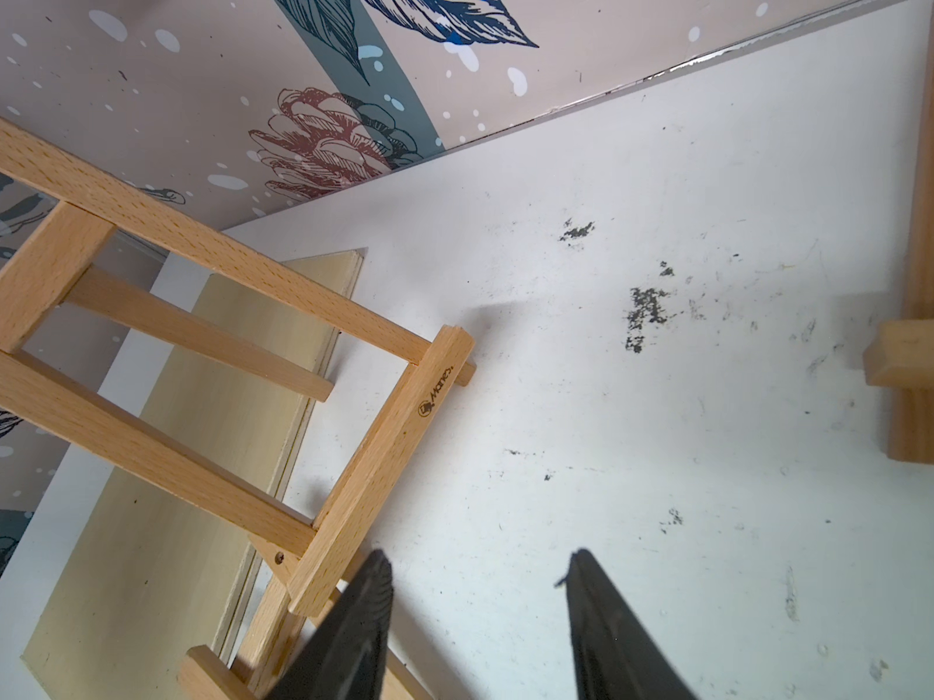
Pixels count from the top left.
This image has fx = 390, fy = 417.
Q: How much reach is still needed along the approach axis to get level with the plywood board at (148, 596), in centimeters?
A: 15.9
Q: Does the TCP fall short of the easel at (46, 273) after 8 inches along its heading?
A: no
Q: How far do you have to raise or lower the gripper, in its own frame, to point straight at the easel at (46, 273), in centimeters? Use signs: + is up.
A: +3.4
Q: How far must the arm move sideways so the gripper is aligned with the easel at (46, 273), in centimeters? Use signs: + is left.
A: +20.3
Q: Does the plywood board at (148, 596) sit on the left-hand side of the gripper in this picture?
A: yes
